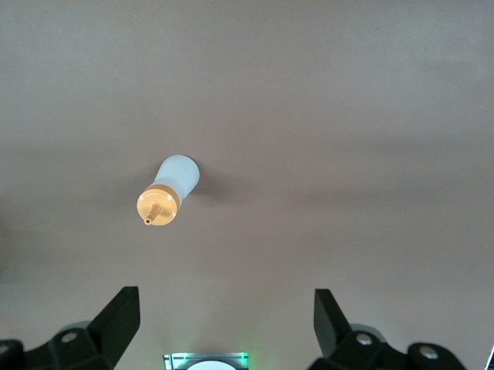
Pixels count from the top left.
the sauce near (x=170, y=188) position wrt fingertips = 9.3 centimeters left, 2.9 centimeters up, 24.7 centimeters forward
